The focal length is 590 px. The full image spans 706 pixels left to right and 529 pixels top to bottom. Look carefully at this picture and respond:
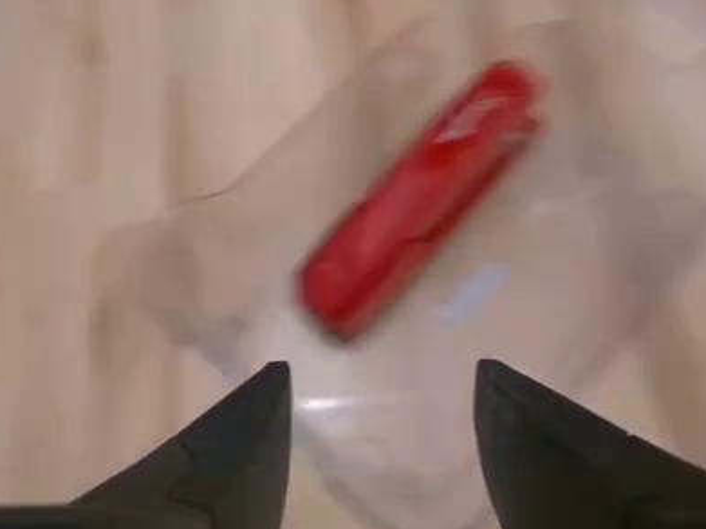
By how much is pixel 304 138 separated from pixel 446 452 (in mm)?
208

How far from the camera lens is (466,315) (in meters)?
0.325

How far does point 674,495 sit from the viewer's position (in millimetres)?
61

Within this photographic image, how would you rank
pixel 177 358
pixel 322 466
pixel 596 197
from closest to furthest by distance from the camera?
pixel 322 466
pixel 177 358
pixel 596 197

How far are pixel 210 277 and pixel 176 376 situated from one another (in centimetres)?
6.1

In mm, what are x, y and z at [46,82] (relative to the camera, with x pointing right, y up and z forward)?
(-215, 127, 404)

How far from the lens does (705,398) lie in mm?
302

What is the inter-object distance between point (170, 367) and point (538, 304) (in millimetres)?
208

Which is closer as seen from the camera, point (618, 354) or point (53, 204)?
point (618, 354)

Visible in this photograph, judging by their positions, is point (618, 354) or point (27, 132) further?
point (27, 132)

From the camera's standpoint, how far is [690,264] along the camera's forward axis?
0.330 meters

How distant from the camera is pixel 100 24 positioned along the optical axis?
42.1 centimetres

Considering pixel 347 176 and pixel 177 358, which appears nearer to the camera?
pixel 177 358

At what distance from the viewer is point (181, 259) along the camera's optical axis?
0.347 m

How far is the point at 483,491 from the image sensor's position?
29.1cm

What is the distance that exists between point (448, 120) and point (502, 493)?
231 mm

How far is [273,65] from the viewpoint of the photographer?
397 millimetres

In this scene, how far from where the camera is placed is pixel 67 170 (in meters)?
0.376

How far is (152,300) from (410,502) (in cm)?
18.3

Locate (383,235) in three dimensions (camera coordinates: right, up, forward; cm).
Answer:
(1.5, 1.4, 28.7)

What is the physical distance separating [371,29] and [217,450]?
0.383 meters

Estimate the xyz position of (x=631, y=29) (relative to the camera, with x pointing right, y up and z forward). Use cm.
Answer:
(18.1, 15.3, 39.1)

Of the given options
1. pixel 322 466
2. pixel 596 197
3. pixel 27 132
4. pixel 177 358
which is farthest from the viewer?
pixel 27 132
